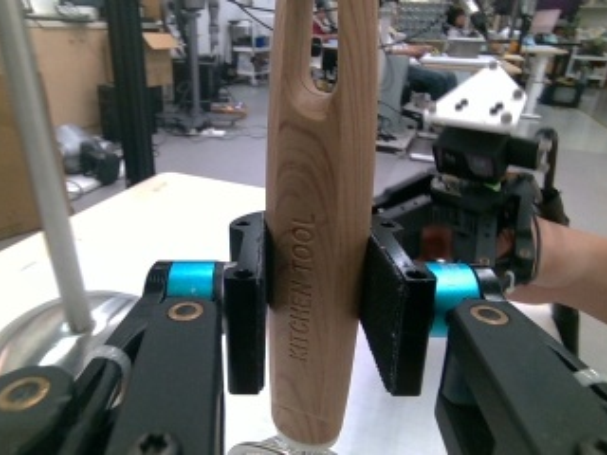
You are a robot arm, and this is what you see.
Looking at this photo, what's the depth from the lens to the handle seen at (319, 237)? Roughly 3.7 inches.
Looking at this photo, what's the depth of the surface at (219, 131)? Roughly 134.7 inches.
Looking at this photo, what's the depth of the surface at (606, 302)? Roughly 13.3 inches.
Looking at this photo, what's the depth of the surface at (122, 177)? Roughly 92.1 inches.
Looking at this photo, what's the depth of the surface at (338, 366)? Roughly 4.4 inches.
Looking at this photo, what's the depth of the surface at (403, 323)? Roughly 3.2 inches.
